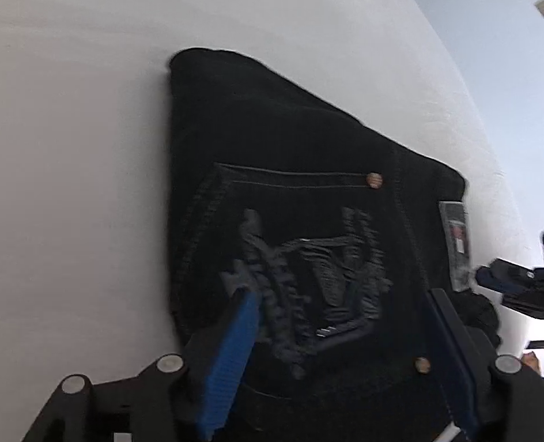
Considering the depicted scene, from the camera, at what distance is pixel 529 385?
0.06 m

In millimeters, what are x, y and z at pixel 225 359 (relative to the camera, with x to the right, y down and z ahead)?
(-13, 36, 87)

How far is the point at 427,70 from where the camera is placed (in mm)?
457

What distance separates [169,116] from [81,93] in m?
0.05

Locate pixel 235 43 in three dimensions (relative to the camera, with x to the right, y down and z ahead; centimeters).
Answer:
(-3.2, -13.3, 24.5)

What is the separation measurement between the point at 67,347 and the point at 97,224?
0.06 metres

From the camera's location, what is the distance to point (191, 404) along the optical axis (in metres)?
0.07

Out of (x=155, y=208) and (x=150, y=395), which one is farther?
(x=155, y=208)

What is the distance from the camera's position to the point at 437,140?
377mm

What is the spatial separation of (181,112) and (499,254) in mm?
395

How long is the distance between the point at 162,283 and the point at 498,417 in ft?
0.45

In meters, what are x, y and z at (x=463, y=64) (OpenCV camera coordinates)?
(0.795, -0.669, 1.245)

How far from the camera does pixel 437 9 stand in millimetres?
1294

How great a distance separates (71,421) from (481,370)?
0.09 metres

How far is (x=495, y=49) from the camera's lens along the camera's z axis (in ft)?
3.65

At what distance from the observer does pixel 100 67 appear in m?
0.17

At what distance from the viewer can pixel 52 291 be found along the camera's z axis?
0.12 metres

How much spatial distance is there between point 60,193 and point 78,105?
1.95 inches

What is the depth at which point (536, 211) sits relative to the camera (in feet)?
3.50
